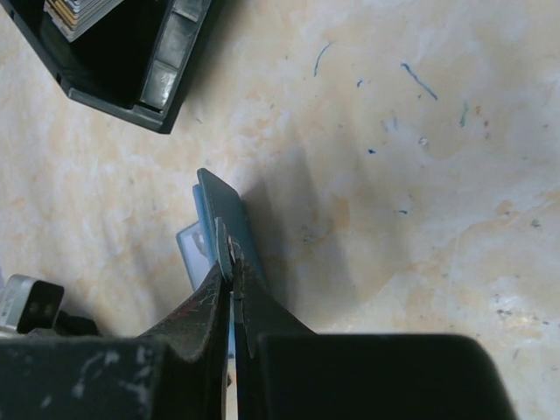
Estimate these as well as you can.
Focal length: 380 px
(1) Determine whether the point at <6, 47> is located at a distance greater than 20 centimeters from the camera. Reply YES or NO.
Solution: YES
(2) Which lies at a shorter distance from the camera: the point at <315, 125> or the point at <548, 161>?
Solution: The point at <548, 161> is closer to the camera.
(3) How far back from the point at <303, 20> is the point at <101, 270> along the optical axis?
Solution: 18.1 centimeters behind.
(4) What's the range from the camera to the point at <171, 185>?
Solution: The depth is 30.0 centimeters.
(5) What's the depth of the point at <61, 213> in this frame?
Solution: The point at <61, 213> sits about 43.6 centimeters away.
